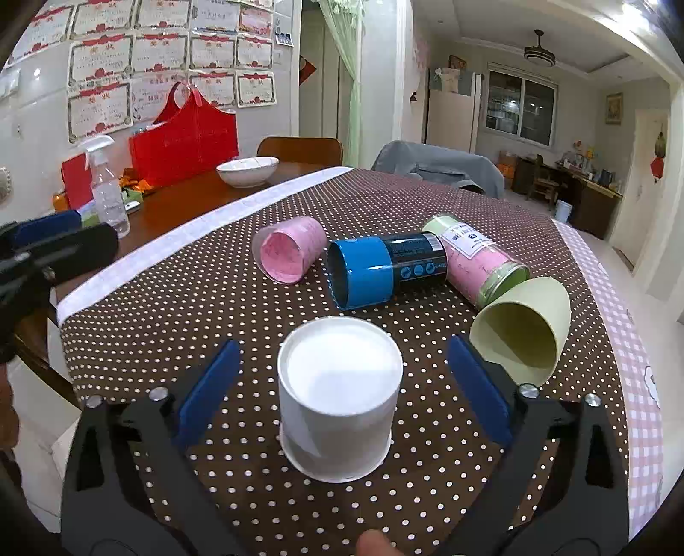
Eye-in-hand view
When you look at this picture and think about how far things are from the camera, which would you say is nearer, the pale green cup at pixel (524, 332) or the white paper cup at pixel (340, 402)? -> The white paper cup
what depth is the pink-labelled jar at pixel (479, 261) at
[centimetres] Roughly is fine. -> 23 cm
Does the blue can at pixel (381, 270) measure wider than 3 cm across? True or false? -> True
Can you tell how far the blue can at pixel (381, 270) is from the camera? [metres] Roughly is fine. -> 0.23 m
